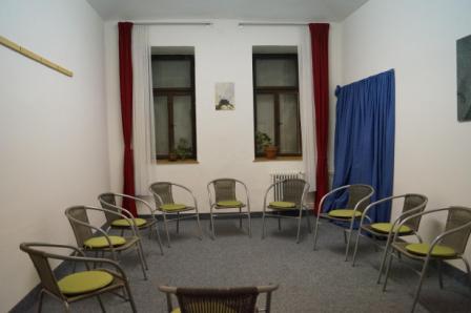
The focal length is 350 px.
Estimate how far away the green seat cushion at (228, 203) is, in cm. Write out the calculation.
Edge pixels: (216, 203), (244, 204)
Actual size: about 38.4 cm
Size in the image = sqrt((244 - 216)^2 + (204 - 203)^2) = 28 px
Distance from the camera = focal length * actual size / size in the image = 350 * 38.4 / 28 = 480.0 cm
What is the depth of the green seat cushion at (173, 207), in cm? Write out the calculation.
Edge pixels: (160, 207), (186, 207)
Actual size: about 33.5 cm
Size in the image = 186 - 160 = 26 px
Distance from the camera = focal length * actual size / size in the image = 350 * 33.5 / 26 = 451.0 cm
